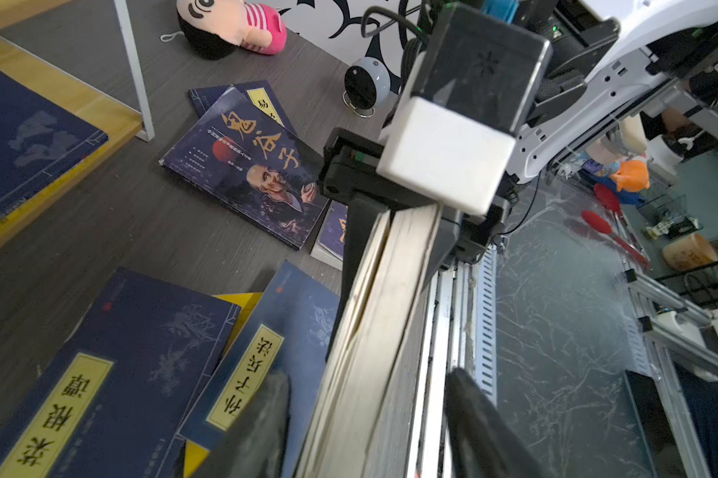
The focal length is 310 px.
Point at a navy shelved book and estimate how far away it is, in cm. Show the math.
Location: (88, 440)
Opposite edges: (49, 365), (176, 457)
Span in the image = √((176 − 49)² + (457 − 365)²) = 157 px
Physical span ≈ 13.4 cm
Distance = focal length × physical span / span in the image = 310 × 13.4 / 157 = 26.5 cm
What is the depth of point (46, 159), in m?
0.31
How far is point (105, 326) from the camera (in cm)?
29.6
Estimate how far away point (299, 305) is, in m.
0.37
